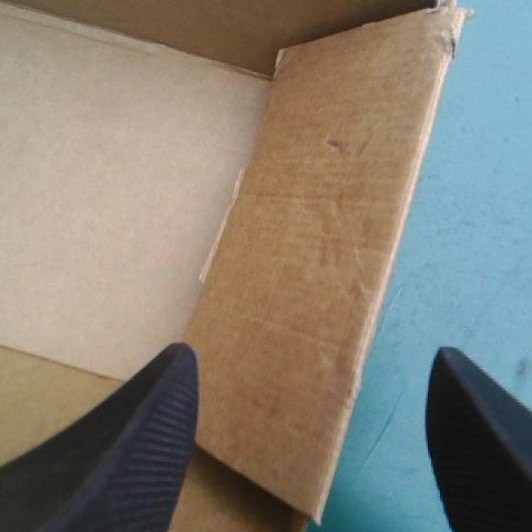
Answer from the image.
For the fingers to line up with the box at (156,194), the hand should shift 81 mm to the left.
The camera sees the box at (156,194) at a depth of 287 mm.
